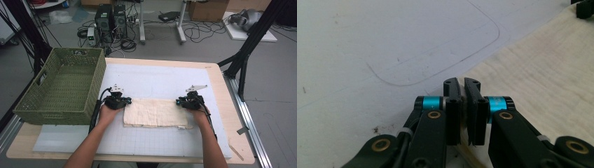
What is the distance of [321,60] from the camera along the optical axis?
0.116 m

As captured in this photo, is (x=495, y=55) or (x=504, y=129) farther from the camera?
(x=495, y=55)

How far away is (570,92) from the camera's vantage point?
130 millimetres

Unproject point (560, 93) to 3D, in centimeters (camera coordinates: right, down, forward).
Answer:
(9.7, 0.9, 12.7)

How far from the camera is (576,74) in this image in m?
0.152

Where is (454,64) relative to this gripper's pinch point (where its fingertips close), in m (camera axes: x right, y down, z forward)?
(-0.002, -0.025, 0.023)

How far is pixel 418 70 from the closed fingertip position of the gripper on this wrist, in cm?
3.9

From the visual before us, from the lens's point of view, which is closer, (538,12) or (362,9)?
(362,9)

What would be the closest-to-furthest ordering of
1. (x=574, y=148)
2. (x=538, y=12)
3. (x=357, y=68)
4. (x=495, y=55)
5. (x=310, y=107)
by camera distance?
(x=574, y=148), (x=310, y=107), (x=357, y=68), (x=495, y=55), (x=538, y=12)

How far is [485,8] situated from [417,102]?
169mm

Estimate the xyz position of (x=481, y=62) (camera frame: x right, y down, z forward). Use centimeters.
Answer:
(3.3, -2.0, 13.9)

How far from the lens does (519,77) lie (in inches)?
5.17

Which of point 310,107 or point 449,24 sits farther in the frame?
point 449,24

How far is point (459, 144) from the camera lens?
0.083 m

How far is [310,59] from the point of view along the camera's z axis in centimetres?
11.6

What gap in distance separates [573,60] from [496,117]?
158 millimetres

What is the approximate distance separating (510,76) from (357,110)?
12.0 cm

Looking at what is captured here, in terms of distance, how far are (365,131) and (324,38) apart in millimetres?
93

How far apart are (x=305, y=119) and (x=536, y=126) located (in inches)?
5.74

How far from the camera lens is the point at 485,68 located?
12.9cm

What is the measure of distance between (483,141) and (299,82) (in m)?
0.128

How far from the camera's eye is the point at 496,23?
0.594 ft

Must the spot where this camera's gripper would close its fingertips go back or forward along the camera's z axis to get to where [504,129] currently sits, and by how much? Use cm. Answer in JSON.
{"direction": "back", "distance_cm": 5.2}

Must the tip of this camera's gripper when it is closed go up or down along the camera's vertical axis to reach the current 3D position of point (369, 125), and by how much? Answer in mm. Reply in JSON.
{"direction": "down", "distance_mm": 19}

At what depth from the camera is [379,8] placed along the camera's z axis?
0.526 ft

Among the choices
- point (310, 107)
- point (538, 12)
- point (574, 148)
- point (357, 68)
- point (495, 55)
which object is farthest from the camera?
point (538, 12)

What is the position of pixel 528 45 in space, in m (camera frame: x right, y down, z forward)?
(0.093, -0.043, 0.169)
